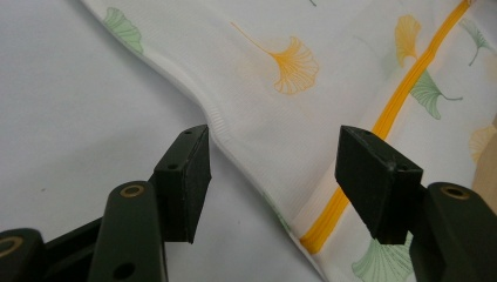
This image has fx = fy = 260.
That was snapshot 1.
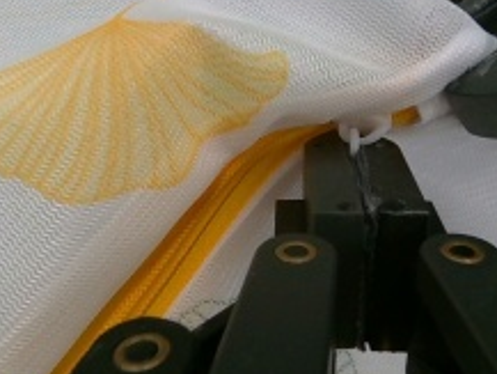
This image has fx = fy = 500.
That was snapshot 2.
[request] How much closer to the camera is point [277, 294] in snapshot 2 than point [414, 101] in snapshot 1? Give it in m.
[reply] 0.143 metres
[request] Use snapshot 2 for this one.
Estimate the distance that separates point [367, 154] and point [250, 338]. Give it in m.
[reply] 0.048 metres
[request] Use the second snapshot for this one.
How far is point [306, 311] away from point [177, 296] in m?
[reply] 0.049 metres
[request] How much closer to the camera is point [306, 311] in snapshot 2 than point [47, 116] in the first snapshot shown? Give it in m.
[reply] 0.050 metres
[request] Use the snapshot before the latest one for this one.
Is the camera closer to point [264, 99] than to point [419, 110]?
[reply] Yep
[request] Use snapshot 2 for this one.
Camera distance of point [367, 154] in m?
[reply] 0.095 metres
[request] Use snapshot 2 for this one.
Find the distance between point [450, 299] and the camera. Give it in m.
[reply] 0.061 metres
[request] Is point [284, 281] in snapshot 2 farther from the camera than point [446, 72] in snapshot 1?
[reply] Nope
